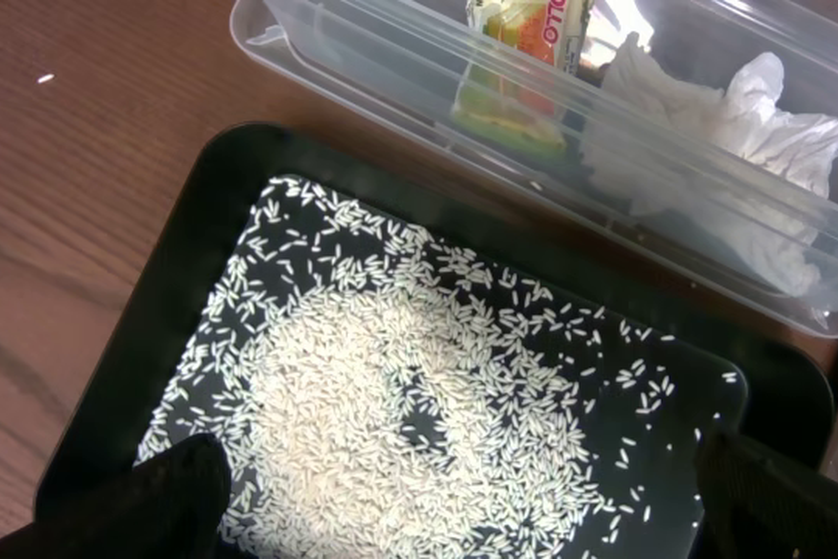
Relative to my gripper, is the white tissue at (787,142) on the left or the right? Right, I think.
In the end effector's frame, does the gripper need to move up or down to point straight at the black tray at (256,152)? For pointing at the black tray at (256,152), the required vertical shift in the gripper's own frame is up.
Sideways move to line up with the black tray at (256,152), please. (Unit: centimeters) Should be 8.7 cm to the left.
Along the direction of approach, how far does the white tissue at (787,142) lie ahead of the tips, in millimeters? Estimated 141 mm.
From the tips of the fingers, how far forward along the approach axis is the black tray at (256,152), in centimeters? Around 15.1 cm forward.
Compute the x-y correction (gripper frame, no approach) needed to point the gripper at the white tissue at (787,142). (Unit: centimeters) You'd move 13.8 cm to the right and 3.2 cm up.
